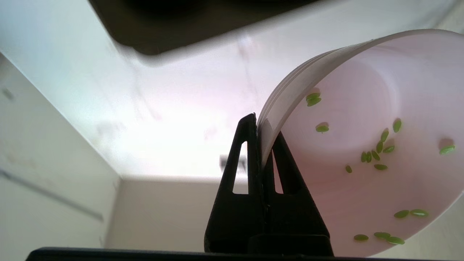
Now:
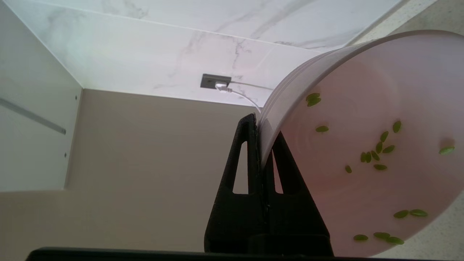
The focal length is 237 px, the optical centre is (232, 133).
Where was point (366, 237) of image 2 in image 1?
moved
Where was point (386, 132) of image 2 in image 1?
moved
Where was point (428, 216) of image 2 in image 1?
on the gripper
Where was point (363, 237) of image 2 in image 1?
moved
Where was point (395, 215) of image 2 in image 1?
moved
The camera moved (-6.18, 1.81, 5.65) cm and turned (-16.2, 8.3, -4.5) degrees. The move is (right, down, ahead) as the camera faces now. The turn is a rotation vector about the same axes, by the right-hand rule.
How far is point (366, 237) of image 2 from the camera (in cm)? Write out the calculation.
Same point in image 1: it moved, so can't triangulate
Depth ≈ 16.3 cm
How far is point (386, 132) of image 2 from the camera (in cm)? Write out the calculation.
Same point in image 1: it moved, so can't triangulate
Depth ≈ 16.7 cm
